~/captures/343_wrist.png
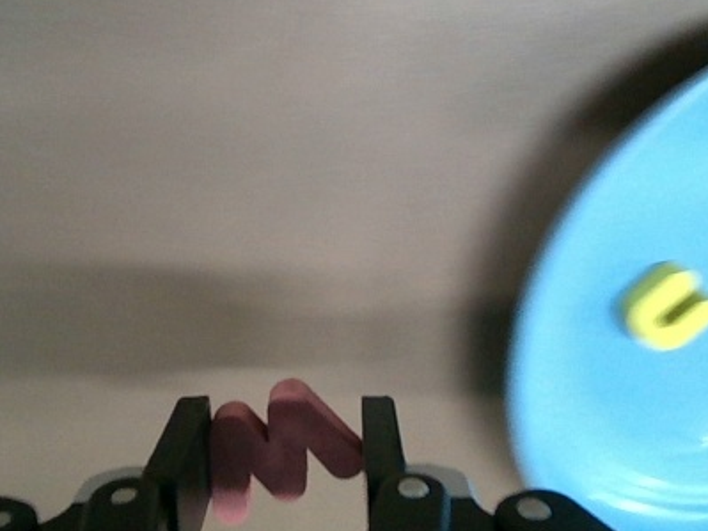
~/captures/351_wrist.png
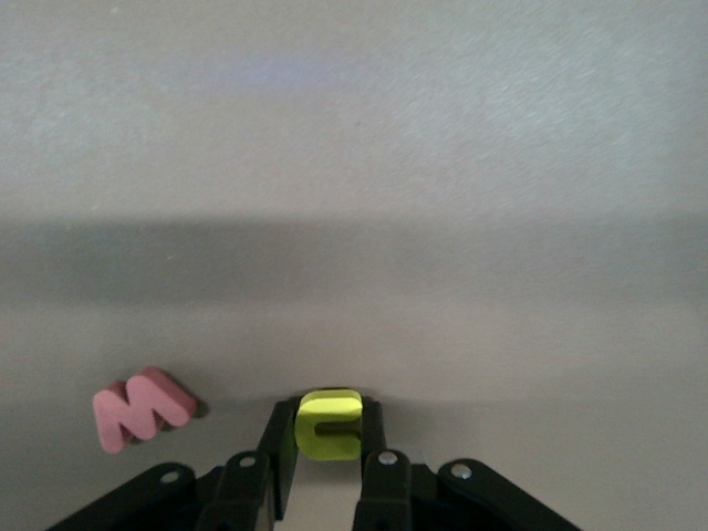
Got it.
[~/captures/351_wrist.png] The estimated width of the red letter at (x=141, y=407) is 0.9 inches.
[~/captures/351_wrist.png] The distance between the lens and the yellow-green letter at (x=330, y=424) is 5.8 inches.
